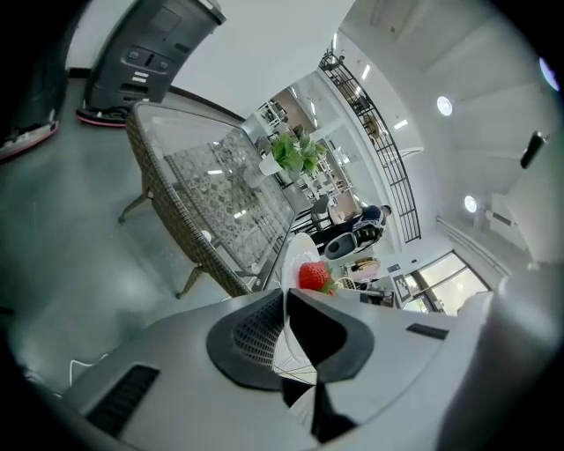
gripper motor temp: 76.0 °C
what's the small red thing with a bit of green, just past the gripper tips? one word Strawberry
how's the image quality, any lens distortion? Strong fisheye distortion with dark corners, and the view looks tilted.
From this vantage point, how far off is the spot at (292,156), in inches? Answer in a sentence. The estimated depth of the spot at (292,156) from the camera is 22.4 inches.
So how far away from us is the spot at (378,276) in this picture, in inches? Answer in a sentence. In this image, the depth of the spot at (378,276) is roughly 154.2 inches.
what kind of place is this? bright indoor space with high ceilings
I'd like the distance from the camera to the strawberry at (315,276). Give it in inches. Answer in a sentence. Looking through the camera, the strawberry at (315,276) is about 5.9 inches away.
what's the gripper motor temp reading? 76.0 °C
